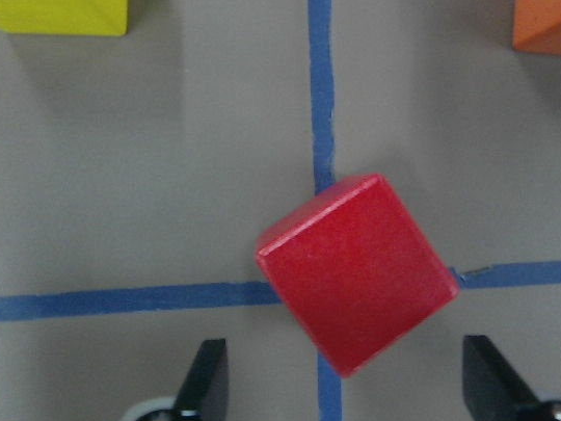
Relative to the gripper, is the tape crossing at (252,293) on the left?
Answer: Yes
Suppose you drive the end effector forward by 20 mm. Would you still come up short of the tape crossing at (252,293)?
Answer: Yes
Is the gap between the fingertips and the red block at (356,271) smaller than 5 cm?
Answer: Yes
